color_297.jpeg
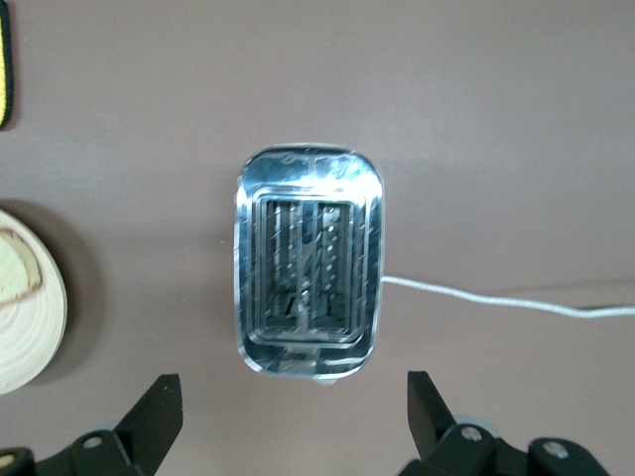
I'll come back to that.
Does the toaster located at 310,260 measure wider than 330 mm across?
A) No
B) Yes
A
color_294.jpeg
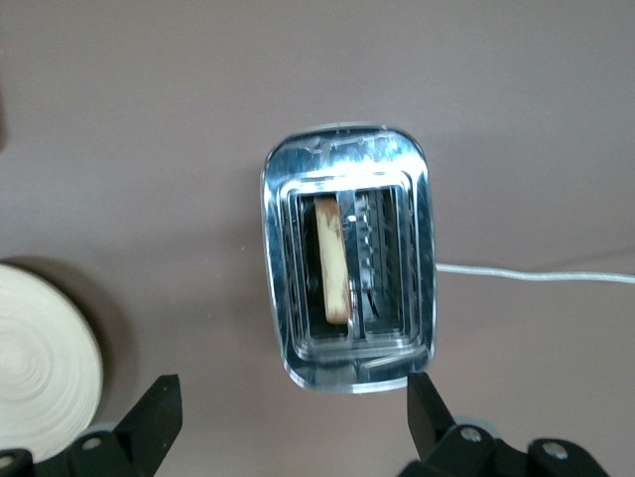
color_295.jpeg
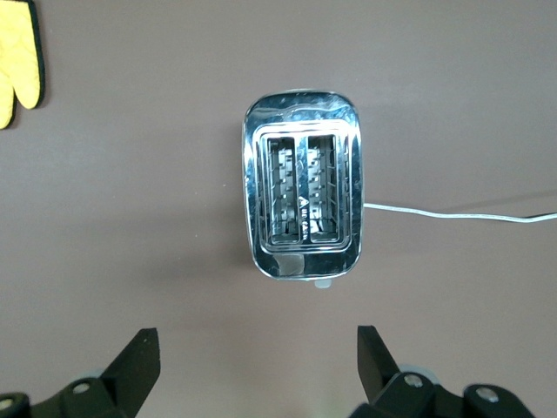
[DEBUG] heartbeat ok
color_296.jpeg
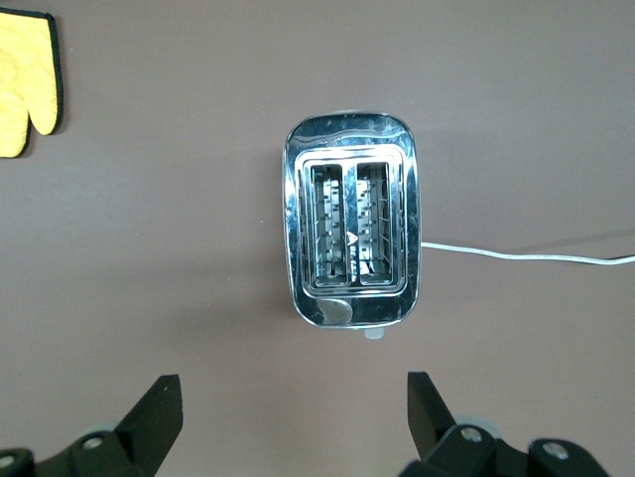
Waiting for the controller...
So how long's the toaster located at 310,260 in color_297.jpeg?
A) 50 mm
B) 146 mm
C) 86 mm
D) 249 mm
D
